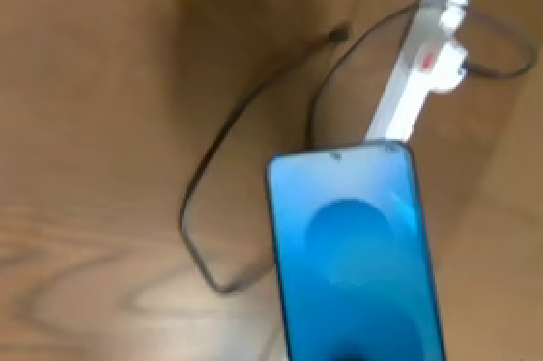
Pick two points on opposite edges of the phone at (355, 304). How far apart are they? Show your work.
Real span ~ 7.2 cm
Edges: (284, 316), (433, 293)
Span in pixels = sqrt((433 - 284)**2 + (316 - 293)**2) = 151 px
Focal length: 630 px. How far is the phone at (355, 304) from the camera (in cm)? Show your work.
Depth = focal length * real span / span in pixels = 630 * 7.2 / 151 = 30.0 cm
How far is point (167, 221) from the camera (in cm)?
50.9
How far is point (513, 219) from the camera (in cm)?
97.9
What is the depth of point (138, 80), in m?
0.430
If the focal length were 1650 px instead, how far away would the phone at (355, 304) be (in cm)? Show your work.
Depth = focal length * real span / span in pixels = 1650 * 7.2 / 151 = 78.7 cm
